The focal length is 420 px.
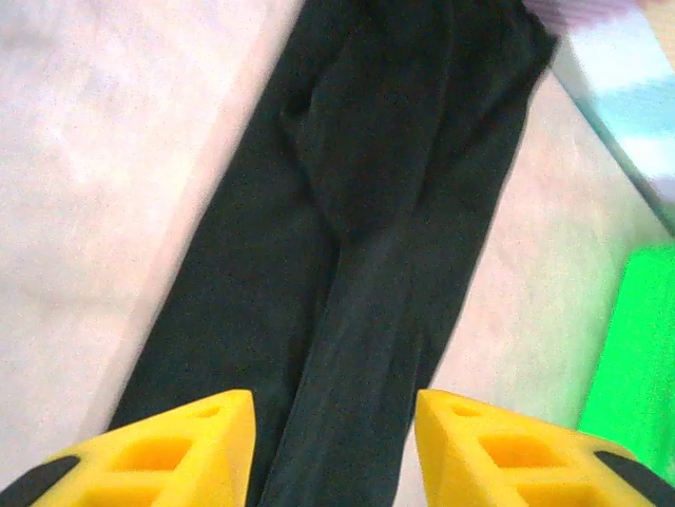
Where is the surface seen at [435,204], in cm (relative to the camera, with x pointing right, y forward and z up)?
(8.0, 31.9, 3.9)

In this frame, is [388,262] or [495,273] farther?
[495,273]

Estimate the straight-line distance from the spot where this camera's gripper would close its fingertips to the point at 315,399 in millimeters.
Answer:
208

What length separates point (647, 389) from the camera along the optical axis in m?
0.445

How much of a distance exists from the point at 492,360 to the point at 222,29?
35.7 centimetres

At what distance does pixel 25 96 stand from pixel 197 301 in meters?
0.128

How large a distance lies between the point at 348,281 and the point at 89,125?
7.06 inches

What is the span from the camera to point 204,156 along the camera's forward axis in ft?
0.769

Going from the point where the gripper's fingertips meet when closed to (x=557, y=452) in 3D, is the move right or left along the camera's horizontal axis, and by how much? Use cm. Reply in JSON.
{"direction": "right", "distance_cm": 3.4}

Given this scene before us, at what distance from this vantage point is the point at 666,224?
22.79 inches

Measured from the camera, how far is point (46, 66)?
0.192 meters

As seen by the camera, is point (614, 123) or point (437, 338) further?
point (614, 123)

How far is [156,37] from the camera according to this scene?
8.45 inches

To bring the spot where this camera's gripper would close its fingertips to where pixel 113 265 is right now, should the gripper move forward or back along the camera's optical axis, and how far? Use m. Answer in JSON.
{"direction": "forward", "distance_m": 0.123}

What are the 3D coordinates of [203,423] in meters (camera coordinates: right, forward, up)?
(-0.023, 0.073, -0.030)

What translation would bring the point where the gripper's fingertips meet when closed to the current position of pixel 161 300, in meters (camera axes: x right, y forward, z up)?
(-0.095, 0.138, 0.010)

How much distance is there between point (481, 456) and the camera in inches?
2.45

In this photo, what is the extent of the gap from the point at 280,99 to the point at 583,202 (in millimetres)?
373

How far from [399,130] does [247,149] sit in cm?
11.0

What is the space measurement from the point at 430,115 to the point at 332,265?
130 mm

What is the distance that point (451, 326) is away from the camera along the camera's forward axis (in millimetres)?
355

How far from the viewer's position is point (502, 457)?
0.072 meters

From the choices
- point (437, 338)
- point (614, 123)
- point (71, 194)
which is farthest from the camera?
point (614, 123)

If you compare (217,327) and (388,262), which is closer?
(217,327)

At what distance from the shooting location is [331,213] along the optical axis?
275mm

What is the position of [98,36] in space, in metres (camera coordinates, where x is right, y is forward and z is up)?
(-0.114, 0.201, 0.107)

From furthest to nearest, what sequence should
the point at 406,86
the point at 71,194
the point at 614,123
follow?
the point at 614,123, the point at 406,86, the point at 71,194
